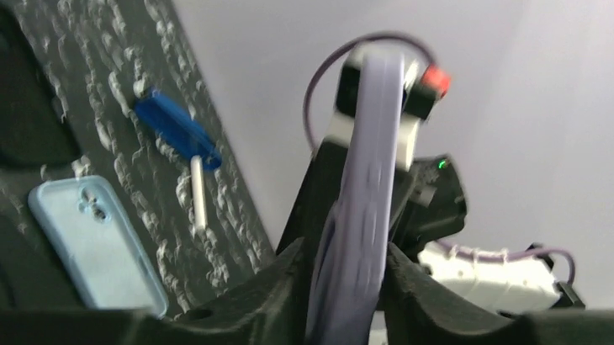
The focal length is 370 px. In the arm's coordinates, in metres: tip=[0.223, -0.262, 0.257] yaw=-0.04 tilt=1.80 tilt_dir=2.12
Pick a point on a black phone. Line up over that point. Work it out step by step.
Black phone: pixel (38, 142)
Going straight down, the gripper lands: left of the image
Offset right in the image ~ -0.131 m (measured in the arm's xy plane; from this camera angle, the point appears right of the landing spot)
Offset up in the image ~ 0.173 m
Image right, in the arm's axes = (cos(yaw), sin(yaw)) = (cos(-0.04), sin(-0.04)) = (0.999, -0.040)
Image up, in the arm's axes = (-sin(yaw), cos(yaw)) = (0.040, 0.999)
Move = offset right * image right + offset up * image up = -0.131 * (0.999, -0.040) + 0.173 * (0.040, 0.999) = (-0.124, 0.178) m
Goal = tip + move = (0.223, -0.262) + (-0.124, 0.178) = (0.099, -0.084) m
Length of the move = sqrt((-0.124)**2 + 0.178**2) = 0.217 m
Already lined up (within 0.02 m)? 0.217 >= 0.02, so no
